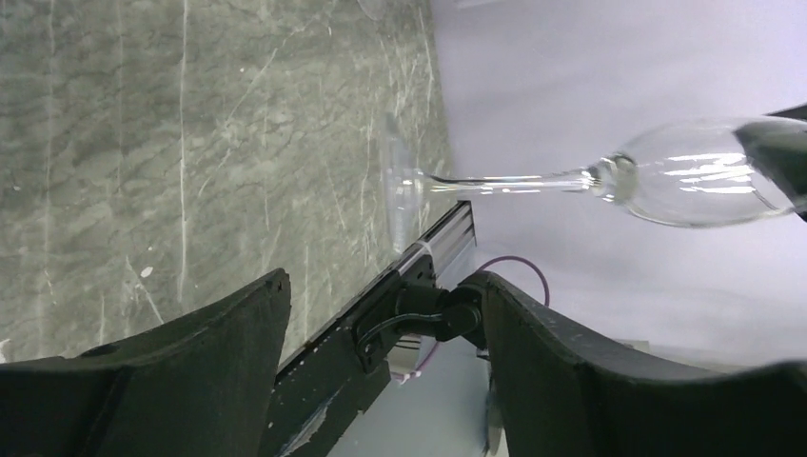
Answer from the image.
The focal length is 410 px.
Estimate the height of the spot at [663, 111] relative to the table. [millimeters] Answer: 305
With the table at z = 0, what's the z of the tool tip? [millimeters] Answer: 200
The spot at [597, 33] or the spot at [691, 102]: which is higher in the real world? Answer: spot at [691, 102]
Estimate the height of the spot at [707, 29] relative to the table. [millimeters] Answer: 349
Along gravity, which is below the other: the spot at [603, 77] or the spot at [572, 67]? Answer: spot at [572, 67]
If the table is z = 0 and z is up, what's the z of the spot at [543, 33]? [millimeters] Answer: 151
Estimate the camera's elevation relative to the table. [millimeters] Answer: 280
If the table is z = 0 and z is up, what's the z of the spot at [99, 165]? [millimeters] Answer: 0
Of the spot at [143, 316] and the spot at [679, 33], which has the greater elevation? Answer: spot at [679, 33]
